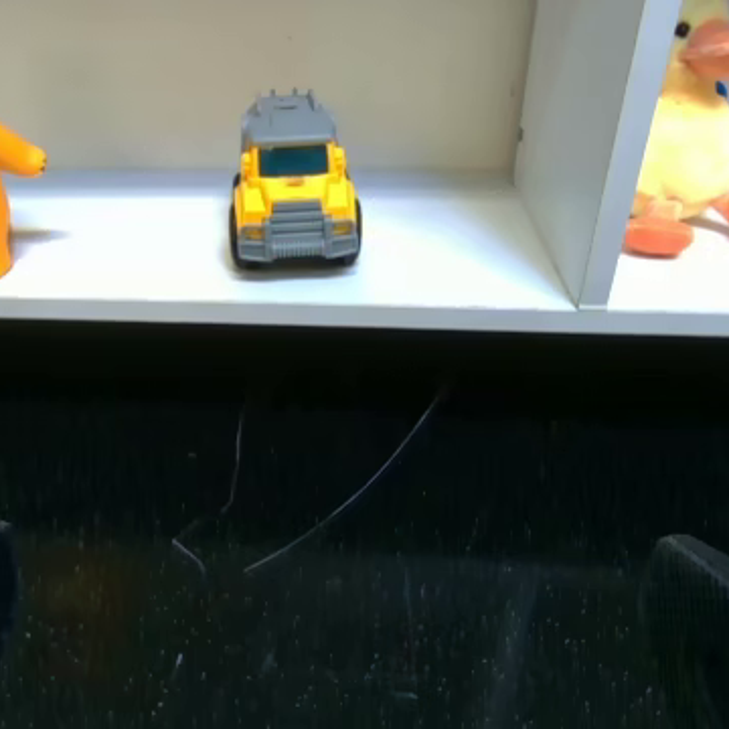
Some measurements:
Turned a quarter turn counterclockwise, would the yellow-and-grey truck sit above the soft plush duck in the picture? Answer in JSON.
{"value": "no"}

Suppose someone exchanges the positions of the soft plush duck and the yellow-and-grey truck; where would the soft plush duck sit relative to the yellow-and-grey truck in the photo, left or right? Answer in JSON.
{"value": "left"}

